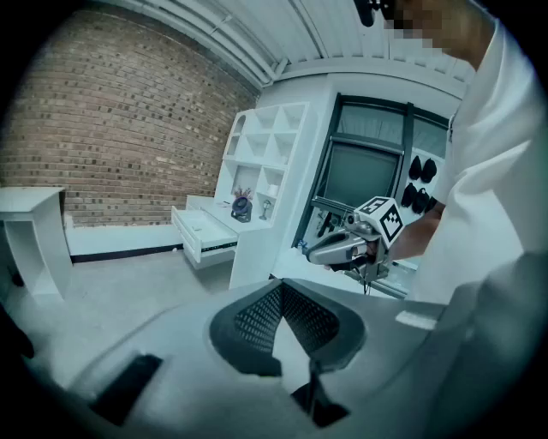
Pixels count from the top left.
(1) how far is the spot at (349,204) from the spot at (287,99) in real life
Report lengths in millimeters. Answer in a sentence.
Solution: The spot at (287,99) and the spot at (349,204) are 1622 mm apart.
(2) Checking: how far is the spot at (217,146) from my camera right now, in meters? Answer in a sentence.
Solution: The camera is separated from the spot at (217,146) by 1.495 m.
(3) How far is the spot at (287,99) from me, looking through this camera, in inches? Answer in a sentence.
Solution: The estimated depth of the spot at (287,99) from the camera is 55.0 in.
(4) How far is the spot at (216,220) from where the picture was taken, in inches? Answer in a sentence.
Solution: In this image, the depth of the spot at (216,220) is roughly 38.7 in.
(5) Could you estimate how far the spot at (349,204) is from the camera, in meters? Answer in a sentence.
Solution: In camera coordinates, the spot at (349,204) has a depth of 1.439 m.
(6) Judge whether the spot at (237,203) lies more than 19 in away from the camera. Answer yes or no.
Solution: Yes
